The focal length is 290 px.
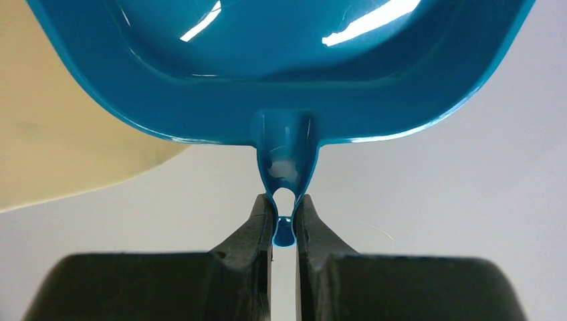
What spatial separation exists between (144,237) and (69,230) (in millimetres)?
75

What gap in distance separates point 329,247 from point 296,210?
0.04 metres

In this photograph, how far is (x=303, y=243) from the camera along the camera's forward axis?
8.2 centimetres

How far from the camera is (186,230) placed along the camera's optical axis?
0.715 ft

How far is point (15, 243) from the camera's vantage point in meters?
0.26

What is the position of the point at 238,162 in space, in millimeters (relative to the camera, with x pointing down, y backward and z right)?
(-1, -196, -32)

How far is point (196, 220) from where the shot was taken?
0.702ft

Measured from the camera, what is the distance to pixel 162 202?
215mm

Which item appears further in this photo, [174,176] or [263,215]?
[174,176]

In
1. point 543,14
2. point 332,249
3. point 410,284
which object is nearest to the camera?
point 410,284

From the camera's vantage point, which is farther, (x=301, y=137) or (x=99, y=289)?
(x=301, y=137)

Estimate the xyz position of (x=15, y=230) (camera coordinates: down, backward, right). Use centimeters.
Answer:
(5.9, -25.5, -24.1)

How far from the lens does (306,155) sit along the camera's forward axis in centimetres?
10.8

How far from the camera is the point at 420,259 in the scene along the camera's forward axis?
0.110 feet

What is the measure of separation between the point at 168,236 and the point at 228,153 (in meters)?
0.09

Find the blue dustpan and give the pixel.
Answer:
(281, 80)

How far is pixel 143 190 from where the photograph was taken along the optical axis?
218 mm

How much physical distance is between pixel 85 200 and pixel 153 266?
250mm
